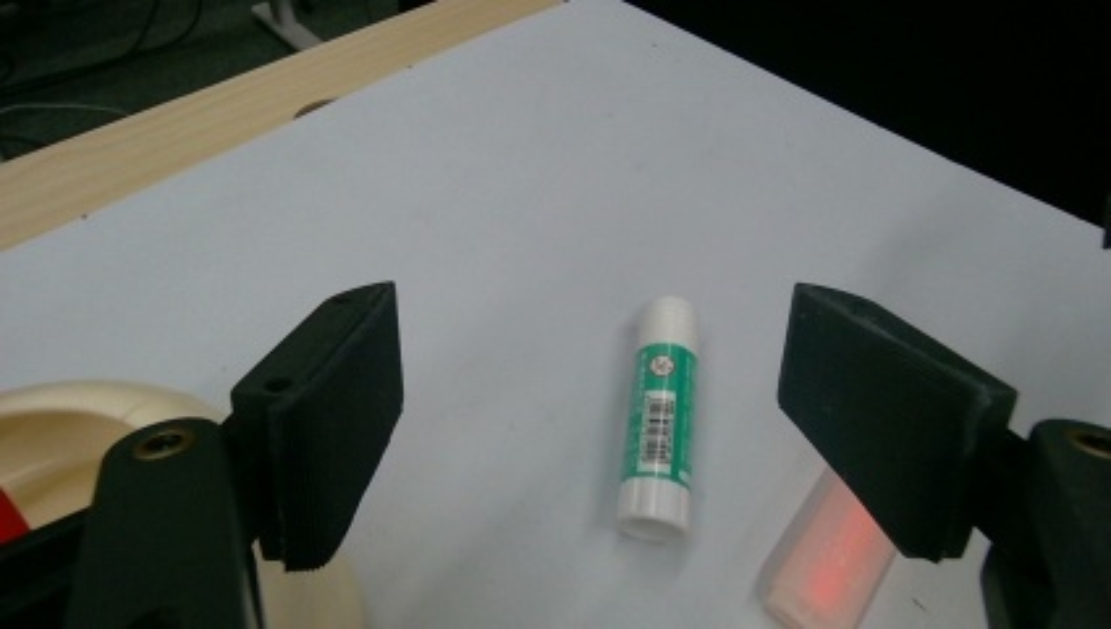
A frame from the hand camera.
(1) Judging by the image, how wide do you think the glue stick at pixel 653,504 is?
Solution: Approx. 2.2 cm
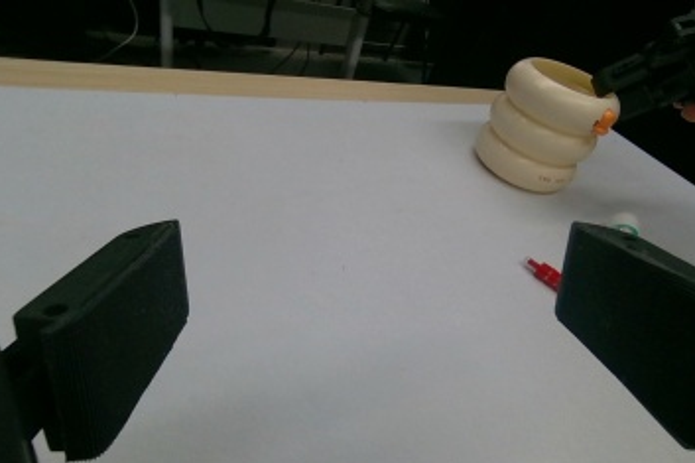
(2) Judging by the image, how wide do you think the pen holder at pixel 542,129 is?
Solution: Approx. 9.7 cm
